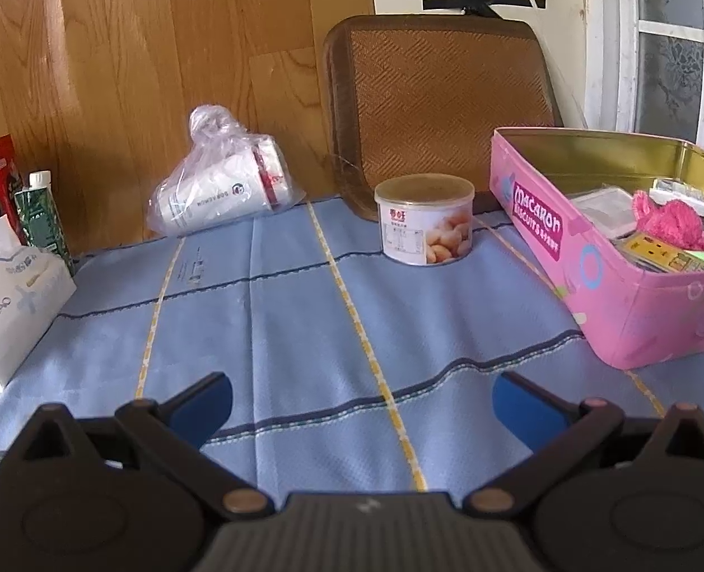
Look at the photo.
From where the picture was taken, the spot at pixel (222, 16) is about 0.42 meters away.
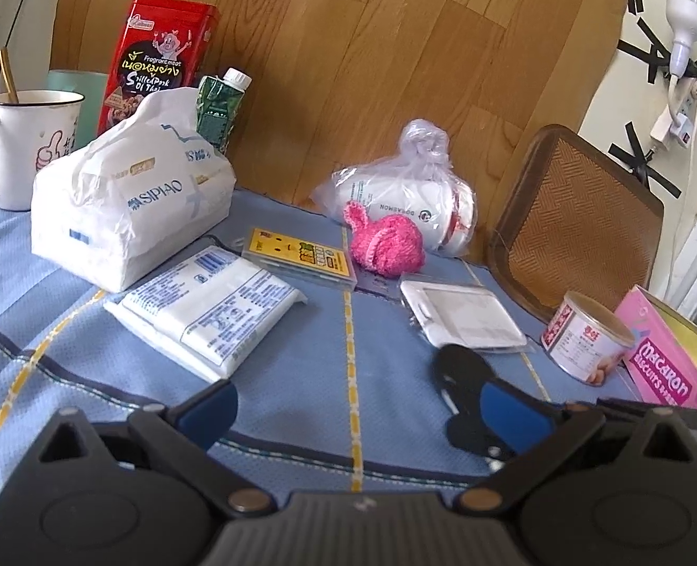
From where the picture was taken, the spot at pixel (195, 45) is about 0.30 meters away.
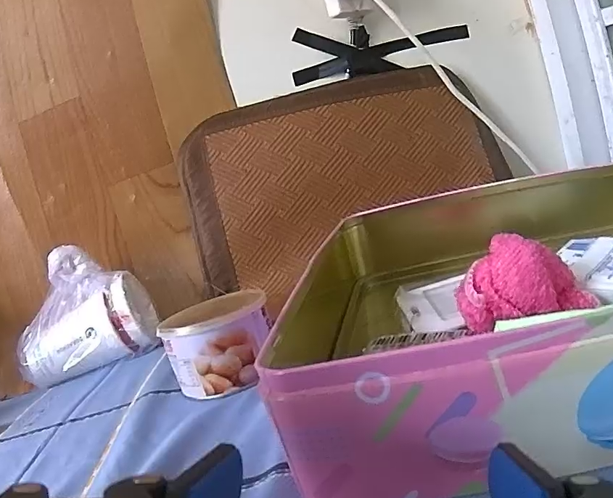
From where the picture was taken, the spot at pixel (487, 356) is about 0.17 meters away.
